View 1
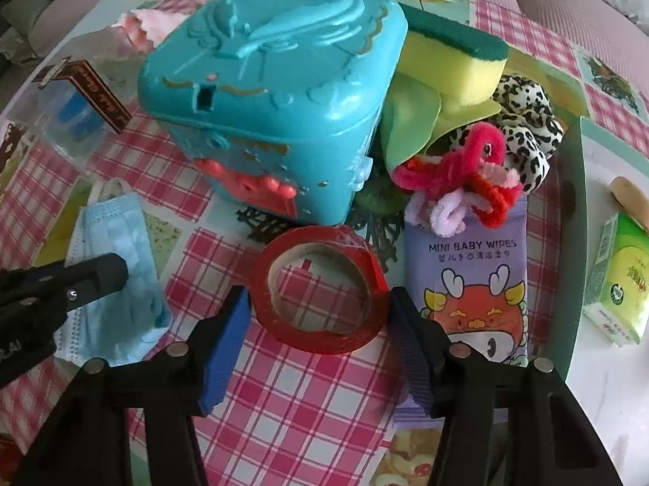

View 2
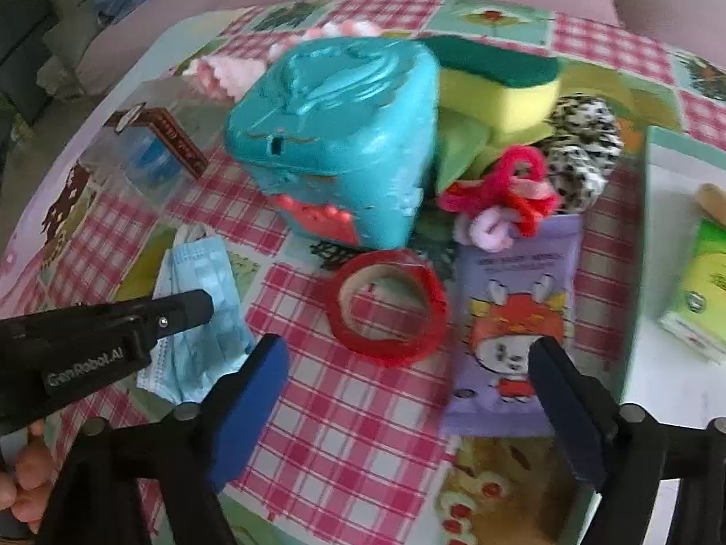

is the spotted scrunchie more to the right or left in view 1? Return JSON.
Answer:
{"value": "right"}
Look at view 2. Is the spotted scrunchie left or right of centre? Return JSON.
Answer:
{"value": "right"}
